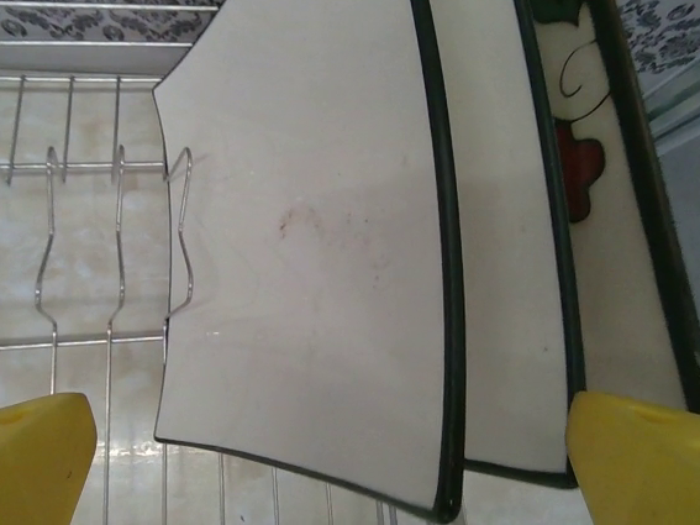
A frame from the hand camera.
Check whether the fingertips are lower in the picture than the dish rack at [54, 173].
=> yes
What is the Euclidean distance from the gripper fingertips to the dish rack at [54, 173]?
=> 11.9 inches
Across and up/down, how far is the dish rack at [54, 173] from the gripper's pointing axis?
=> left by 7.2 inches, down by 1.2 inches
